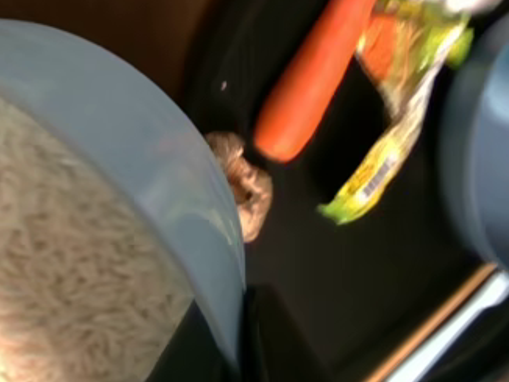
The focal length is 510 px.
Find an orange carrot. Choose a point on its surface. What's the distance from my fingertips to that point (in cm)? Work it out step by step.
Where the fingertips would meet: at (233, 306), depth ≈ 9.5 cm
Orange carrot: at (298, 100), depth ≈ 25.9 cm
Ahead = object depth - fingertip depth = 25.9 - 9.5 = 16.4 cm
Right of the fingertips ≈ 3.2 cm
Down from the fingertips ≈ -4.7 cm
Straight-line distance = √(ahead² + right² + down²) = √(16.4² + 3.2² + (-4.7)²) = 17.4 cm
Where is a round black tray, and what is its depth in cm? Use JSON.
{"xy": [364, 275], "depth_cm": 32.9}
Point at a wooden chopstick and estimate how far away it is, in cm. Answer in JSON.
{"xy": [475, 282], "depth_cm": 36.4}
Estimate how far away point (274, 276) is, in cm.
29.9
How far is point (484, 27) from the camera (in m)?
0.321
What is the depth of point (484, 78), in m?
0.284
